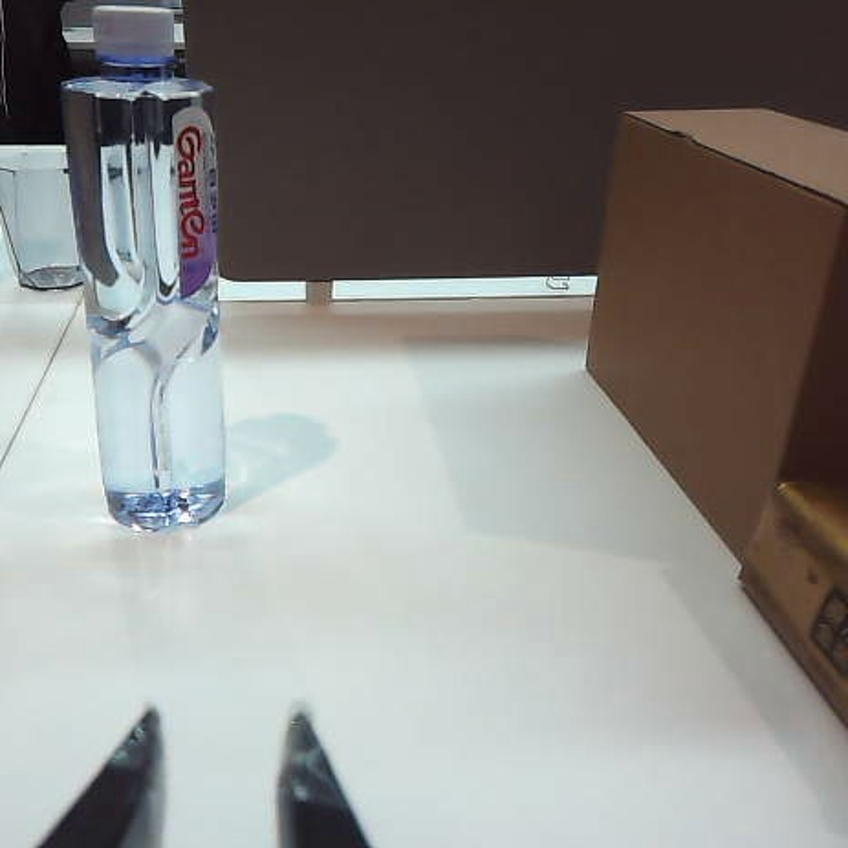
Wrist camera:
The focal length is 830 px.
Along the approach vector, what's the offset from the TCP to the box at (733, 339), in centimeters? 29.7 cm
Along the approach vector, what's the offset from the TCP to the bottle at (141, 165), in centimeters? 27.5 cm
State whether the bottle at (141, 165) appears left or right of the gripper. left
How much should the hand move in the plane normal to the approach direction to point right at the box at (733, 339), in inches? right 8.1 in; down 3.2 in
